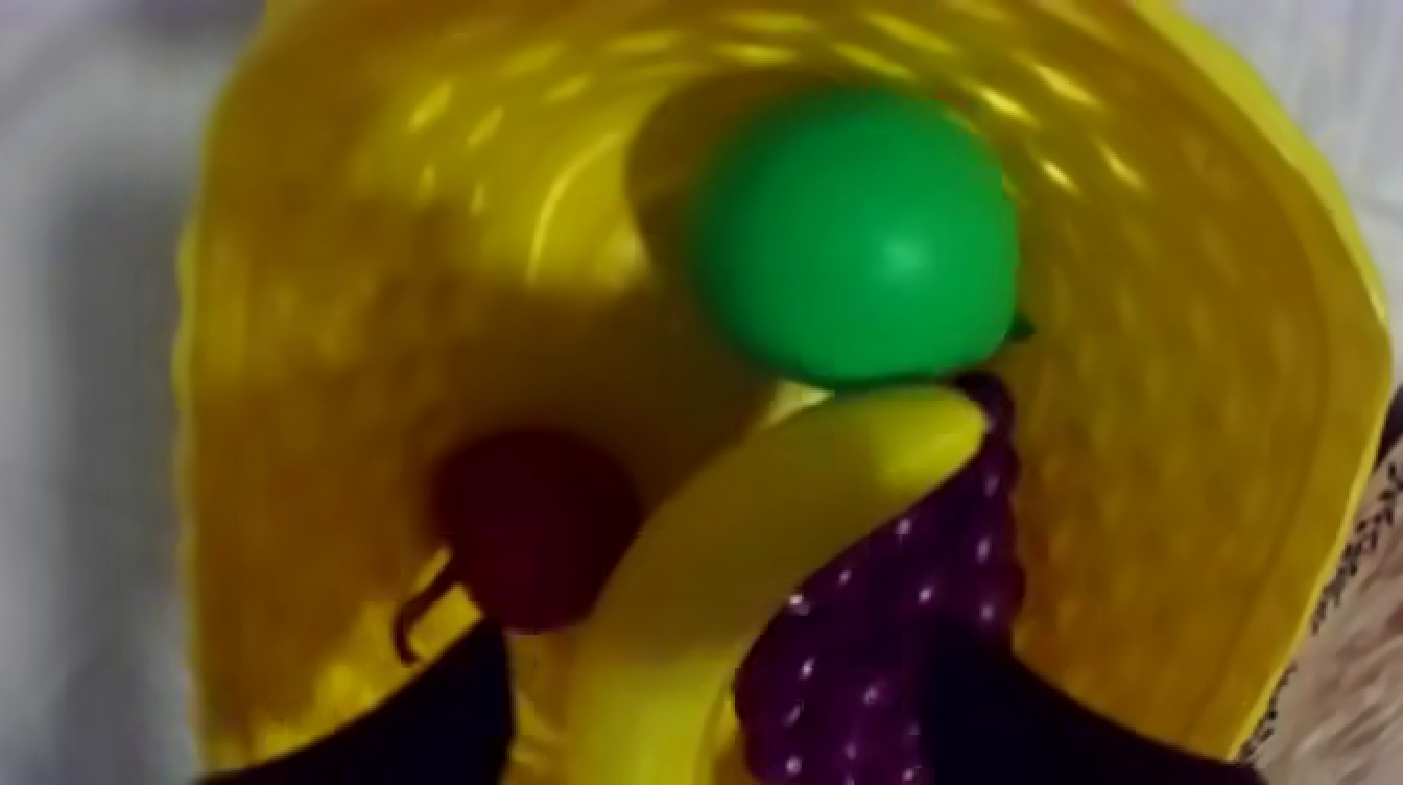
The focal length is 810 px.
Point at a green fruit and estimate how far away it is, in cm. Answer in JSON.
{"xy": [850, 216], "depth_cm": 14.1}
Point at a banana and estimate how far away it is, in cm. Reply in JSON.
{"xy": [806, 487], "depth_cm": 14.2}
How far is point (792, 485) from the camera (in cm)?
14.2
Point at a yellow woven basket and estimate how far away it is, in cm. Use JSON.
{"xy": [431, 303], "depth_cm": 16.9}
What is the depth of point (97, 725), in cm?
26.3
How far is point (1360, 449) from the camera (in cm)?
11.0
